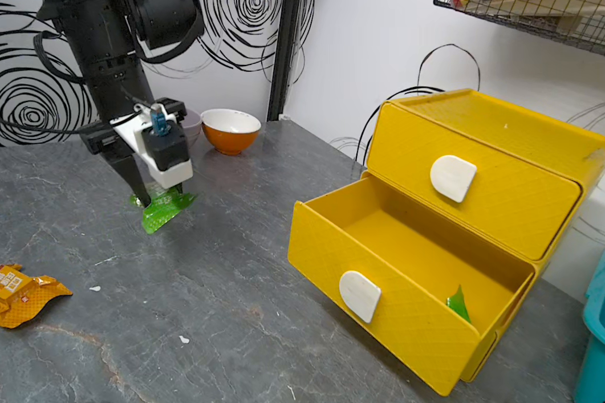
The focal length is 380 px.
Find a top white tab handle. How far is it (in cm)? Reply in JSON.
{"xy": [450, 172], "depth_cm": 34.7}
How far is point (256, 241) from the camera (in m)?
0.535
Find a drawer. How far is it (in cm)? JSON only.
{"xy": [510, 199], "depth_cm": 32.5}
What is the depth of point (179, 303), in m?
0.417
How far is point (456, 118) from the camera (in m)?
0.387
